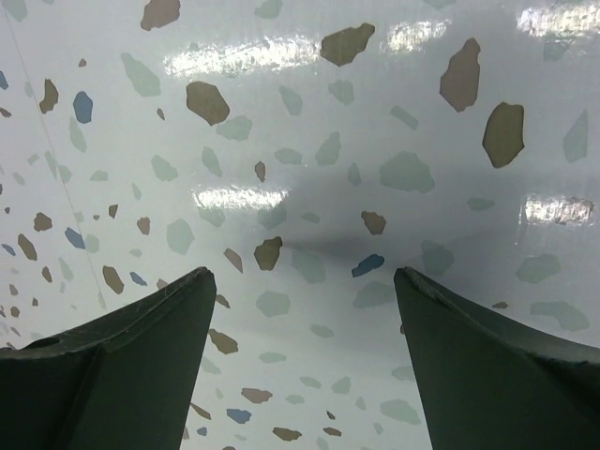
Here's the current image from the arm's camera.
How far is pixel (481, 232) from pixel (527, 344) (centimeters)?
6.8 cm
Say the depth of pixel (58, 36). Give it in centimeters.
16.4 cm
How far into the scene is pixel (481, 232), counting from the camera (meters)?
0.133 m
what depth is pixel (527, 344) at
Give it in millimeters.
72 mm
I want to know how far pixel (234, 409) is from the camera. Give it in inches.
8.9 in
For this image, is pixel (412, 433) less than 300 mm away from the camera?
yes
